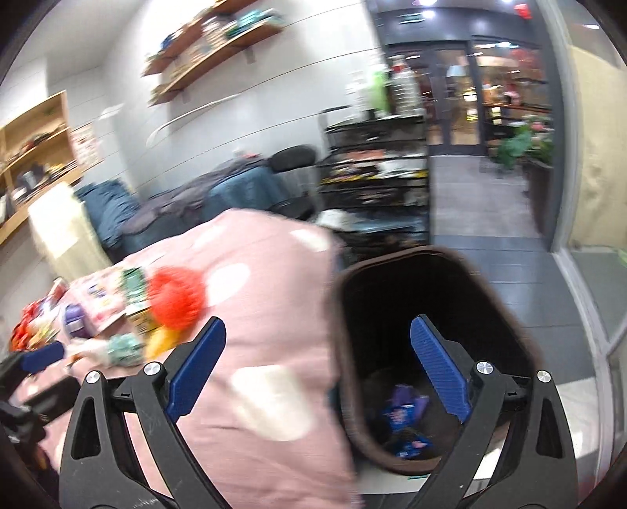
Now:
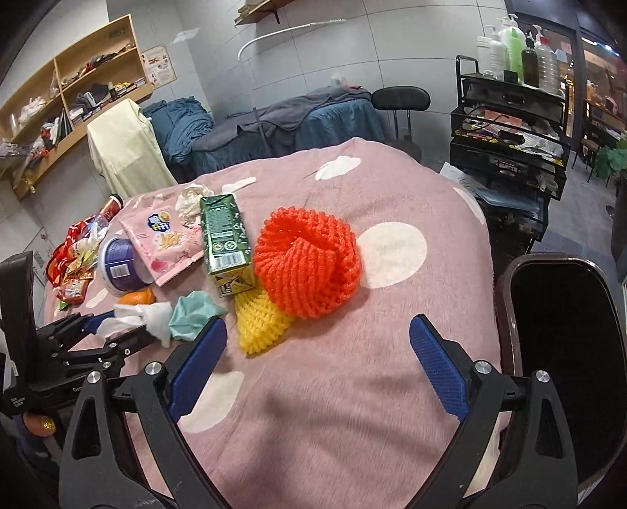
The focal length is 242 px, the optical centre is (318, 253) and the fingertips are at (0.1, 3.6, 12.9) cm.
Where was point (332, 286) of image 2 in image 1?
[184, 308]
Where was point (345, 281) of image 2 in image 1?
[190, 303]
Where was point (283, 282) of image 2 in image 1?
[161, 311]
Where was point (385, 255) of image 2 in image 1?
[221, 286]
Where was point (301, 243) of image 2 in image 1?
[166, 285]
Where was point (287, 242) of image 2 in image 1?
[162, 288]
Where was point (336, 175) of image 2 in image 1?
[205, 243]
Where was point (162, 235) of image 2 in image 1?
[100, 299]
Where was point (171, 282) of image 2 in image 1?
[109, 329]
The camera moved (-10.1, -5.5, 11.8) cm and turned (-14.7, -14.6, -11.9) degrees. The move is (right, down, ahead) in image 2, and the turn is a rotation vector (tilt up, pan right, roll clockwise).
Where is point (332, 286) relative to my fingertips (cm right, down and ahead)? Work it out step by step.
Same point in image 1: (184, 308)
Lens distortion: too large to triangulate
Depth by eye: about 17.0 cm
Right of the camera = (x - centre x) * depth / focal length = (332 - 318) * 17.0 / 242 = 1.0 cm
Down from the camera = (y - centre y) * depth / focal length = (286 - 253) * 17.0 / 242 = 2.3 cm
From the fingertips = (right, down, depth) - fingertips = (1.0, 2.3, 17.0) - (0.1, 3.6, 12.9) = (0.9, -1.3, 4.1) cm
If I closed now, would that point be between the fingertips? no
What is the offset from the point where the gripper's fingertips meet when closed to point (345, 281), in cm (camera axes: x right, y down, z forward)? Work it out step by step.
Same point in image 1: (190, 303)
Lens distortion: too large to triangulate
Depth by eye: about 16.8 cm
Right of the camera = (x - centre x) * depth / focal length = (345 - 318) * 16.8 / 242 = 1.9 cm
Down from the camera = (y - centre y) * depth / focal length = (281 - 253) * 16.8 / 242 = 1.9 cm
From the fingertips = (right, down, depth) - fingertips = (1.9, 1.9, 16.8) - (0.1, 3.6, 12.9) = (1.8, -1.7, 3.9) cm
If I closed now, would that point be between the fingertips? no
